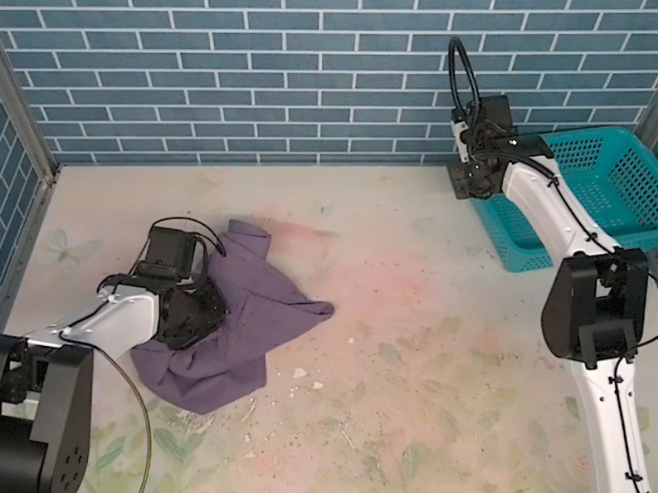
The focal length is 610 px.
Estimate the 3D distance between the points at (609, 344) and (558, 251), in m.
0.118
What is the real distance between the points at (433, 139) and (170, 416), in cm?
71.1
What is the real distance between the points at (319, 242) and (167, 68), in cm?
41.5
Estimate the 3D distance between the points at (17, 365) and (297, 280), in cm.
57.9
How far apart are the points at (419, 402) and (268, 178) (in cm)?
53.8
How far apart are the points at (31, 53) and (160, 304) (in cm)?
62.6
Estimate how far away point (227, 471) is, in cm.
85.5
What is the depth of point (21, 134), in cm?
117.7
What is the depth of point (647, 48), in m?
1.068
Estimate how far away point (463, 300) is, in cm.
105.1
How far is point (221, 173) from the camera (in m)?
1.232
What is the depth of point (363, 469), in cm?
86.3
